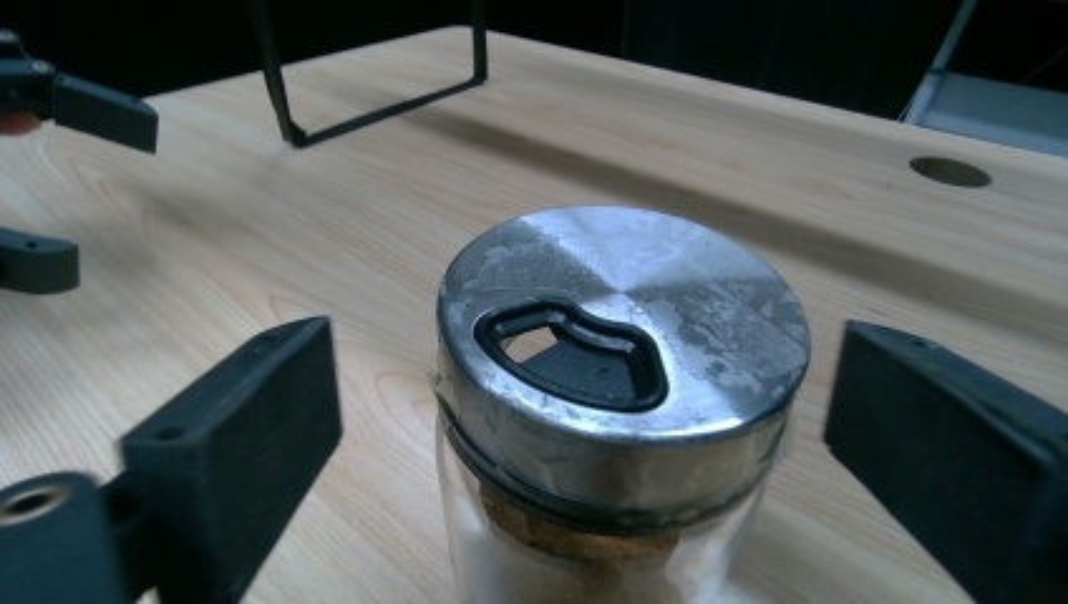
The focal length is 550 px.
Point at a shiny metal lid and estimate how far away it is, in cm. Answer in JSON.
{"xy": [620, 429], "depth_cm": 6.3}
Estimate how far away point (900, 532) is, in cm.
16.6
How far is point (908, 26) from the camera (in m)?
1.610
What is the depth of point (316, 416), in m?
0.085
